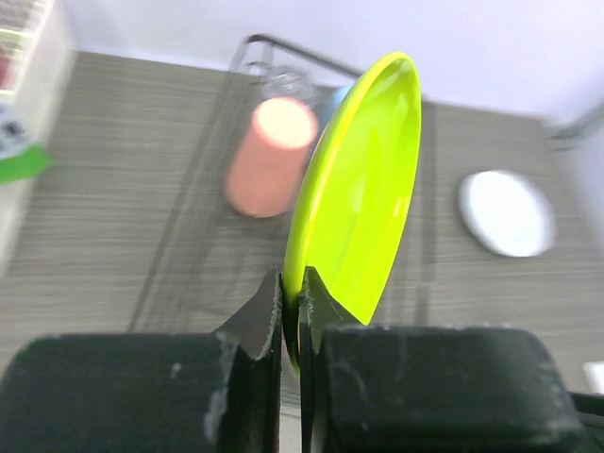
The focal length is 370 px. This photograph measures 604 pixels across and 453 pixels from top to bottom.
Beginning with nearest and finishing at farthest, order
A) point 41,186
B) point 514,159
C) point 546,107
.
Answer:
1. point 41,186
2. point 514,159
3. point 546,107

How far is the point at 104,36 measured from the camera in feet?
1.63

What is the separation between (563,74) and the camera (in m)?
0.66

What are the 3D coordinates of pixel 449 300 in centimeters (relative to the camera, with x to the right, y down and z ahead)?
(19.9, 9.8, 50.1)

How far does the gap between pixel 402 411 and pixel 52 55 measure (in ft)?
1.89

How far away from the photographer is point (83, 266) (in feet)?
1.30

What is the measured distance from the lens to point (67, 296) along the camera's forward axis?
0.38 metres

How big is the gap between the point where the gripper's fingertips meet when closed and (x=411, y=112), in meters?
0.12

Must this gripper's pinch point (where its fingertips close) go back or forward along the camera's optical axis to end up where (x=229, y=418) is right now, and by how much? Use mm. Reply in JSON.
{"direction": "back", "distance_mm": 110}

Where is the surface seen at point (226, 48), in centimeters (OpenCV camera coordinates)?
(-11.3, -26.4, 54.0)

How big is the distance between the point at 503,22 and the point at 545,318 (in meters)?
0.44

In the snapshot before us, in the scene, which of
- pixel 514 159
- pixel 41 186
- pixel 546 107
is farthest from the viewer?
pixel 546 107

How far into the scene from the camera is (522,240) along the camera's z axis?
56.7cm

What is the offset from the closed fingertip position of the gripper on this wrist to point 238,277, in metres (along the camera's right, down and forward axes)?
(-0.073, 0.040, 0.287)

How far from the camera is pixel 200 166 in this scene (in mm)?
482

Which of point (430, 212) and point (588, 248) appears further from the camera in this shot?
point (588, 248)

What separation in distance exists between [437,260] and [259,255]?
0.25 metres

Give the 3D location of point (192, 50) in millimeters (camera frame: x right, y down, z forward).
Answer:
(-160, -259, 535)

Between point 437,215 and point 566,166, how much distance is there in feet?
1.12

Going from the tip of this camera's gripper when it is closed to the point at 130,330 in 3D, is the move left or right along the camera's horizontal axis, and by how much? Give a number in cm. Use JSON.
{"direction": "left", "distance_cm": 17.6}

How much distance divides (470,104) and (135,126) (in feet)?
1.92

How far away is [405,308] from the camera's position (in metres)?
0.48

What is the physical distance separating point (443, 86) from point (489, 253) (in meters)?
0.31

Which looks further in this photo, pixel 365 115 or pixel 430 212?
pixel 430 212

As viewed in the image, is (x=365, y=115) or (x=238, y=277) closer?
(x=365, y=115)

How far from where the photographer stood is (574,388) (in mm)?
499

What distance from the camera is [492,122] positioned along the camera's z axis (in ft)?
2.25
